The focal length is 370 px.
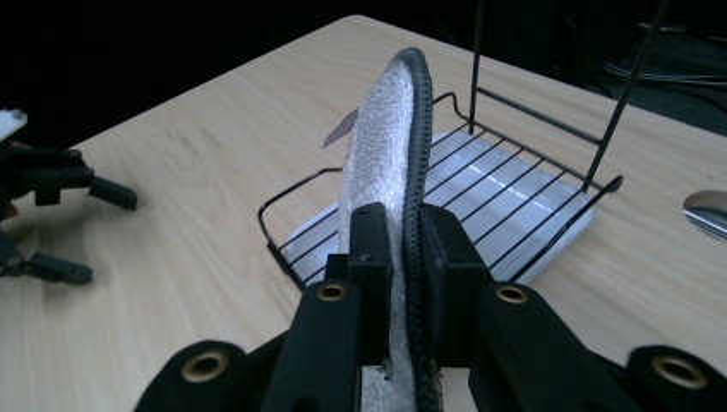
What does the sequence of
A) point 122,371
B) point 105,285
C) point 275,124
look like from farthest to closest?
point 275,124
point 105,285
point 122,371

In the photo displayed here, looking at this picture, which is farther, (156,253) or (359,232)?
(156,253)

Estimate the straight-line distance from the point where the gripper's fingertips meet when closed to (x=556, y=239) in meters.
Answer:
0.16

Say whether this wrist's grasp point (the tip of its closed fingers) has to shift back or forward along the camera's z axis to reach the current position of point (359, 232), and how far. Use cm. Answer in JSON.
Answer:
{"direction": "back", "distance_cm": 2.5}

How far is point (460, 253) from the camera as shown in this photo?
0.251 ft

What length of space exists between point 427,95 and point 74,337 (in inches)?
12.47

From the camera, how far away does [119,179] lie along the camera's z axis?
1.333ft

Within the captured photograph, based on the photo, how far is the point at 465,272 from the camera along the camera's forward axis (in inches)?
2.84

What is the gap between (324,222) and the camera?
271 mm

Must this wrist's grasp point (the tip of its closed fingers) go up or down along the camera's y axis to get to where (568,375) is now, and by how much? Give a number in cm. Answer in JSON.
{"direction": "down", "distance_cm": 1.6}

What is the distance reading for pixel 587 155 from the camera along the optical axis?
0.31 m

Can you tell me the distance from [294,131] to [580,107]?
289 millimetres

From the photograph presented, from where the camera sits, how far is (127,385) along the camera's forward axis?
9.69 inches

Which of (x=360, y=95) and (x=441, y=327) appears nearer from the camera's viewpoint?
(x=441, y=327)

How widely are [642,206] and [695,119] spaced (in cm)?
156.6

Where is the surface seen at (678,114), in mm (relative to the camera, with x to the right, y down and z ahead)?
(1214, -352, 1424)

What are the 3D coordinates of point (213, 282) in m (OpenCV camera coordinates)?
(-0.116, 0.060, 0.290)

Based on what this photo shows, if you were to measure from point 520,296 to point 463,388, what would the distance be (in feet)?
0.55

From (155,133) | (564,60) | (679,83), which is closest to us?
(155,133)

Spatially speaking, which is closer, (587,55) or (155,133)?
(155,133)

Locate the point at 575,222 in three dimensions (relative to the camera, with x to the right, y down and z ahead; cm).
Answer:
(13.7, 1.1, 23.9)

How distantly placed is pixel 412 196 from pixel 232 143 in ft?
1.16

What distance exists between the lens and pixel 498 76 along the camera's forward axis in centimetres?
41.7

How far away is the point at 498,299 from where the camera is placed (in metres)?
0.07

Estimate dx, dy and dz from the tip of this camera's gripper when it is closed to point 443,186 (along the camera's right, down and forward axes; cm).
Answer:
(5.5, -2.2, 18.4)

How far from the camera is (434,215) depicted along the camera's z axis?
0.311 ft

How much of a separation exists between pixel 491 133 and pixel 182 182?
0.990 ft
